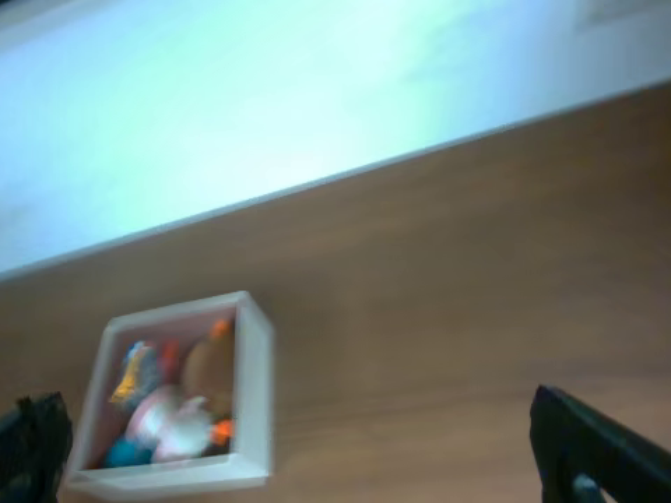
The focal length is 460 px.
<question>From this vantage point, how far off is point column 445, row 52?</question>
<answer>About 0.630 metres from the camera.</answer>
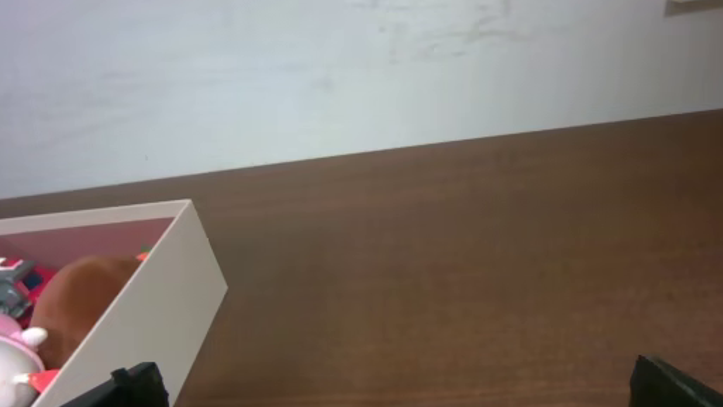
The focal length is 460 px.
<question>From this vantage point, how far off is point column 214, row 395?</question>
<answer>About 0.315 metres from the camera.</answer>
